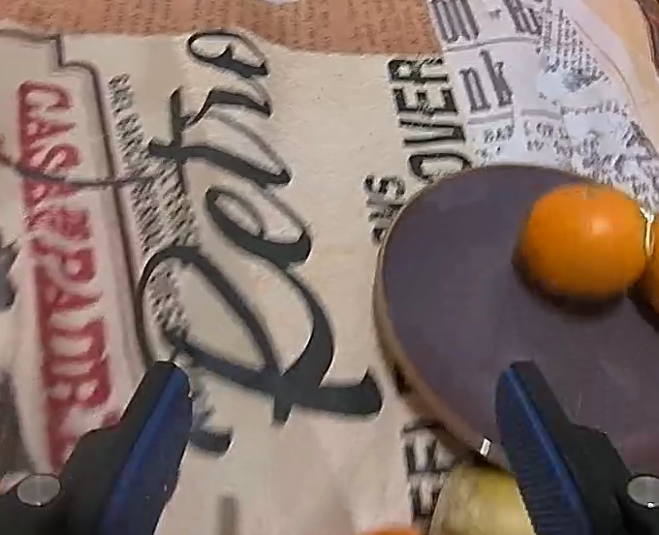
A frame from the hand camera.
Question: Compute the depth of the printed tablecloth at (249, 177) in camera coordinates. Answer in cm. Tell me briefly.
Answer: About 31.7 centimetres.

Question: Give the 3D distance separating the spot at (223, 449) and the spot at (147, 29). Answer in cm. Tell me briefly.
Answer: Looks like 29.1 centimetres.

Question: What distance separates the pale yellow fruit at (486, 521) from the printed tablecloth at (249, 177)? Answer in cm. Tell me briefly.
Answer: roughly 21.2 centimetres

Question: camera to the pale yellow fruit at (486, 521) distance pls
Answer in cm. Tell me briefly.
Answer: Roughly 18.8 centimetres.

